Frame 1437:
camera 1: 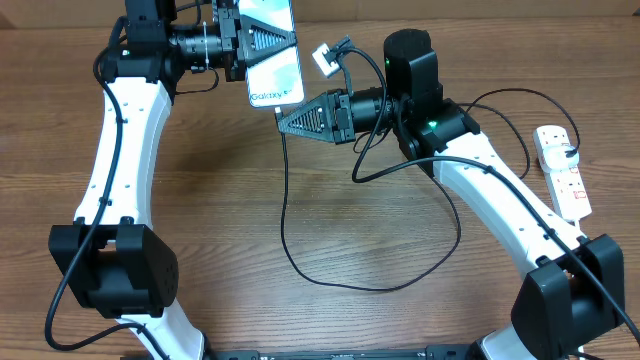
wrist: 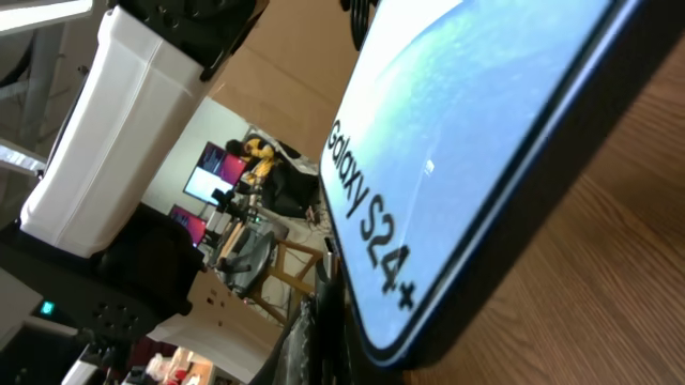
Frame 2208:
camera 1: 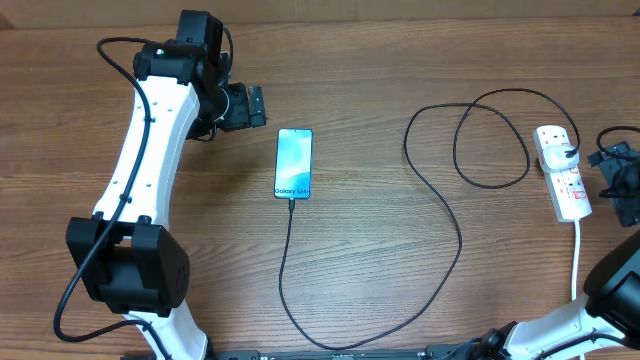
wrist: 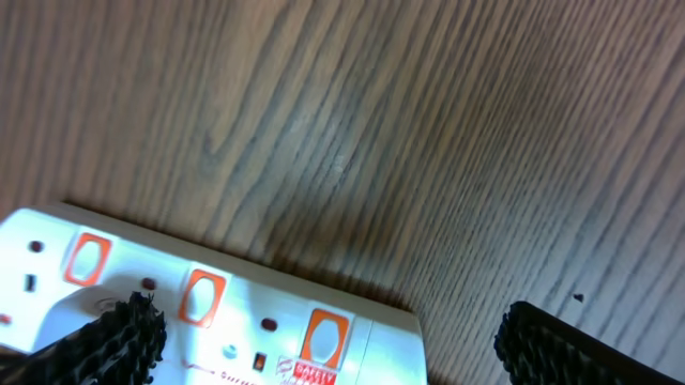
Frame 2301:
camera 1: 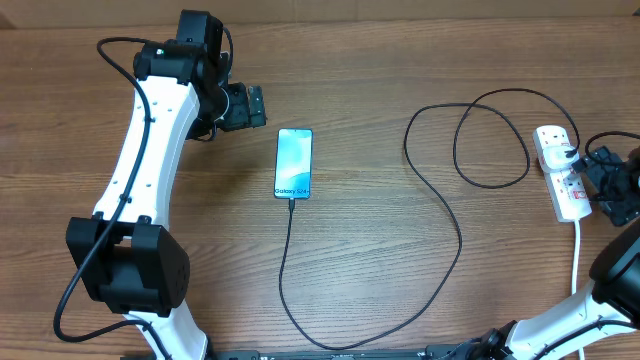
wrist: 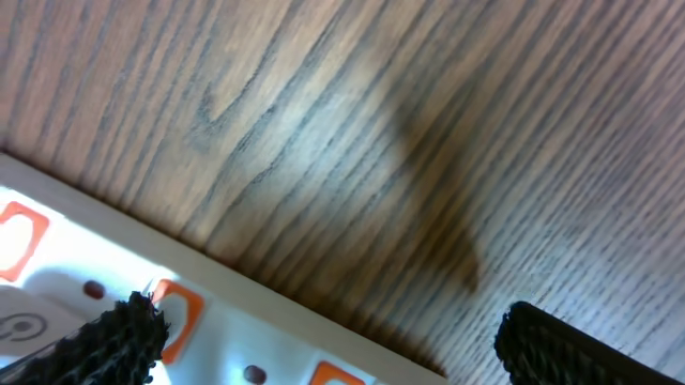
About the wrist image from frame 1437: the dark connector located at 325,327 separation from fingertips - 1.6cm.
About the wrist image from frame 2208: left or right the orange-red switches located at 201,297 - Left.
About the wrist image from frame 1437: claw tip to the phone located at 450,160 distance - 6.4cm.
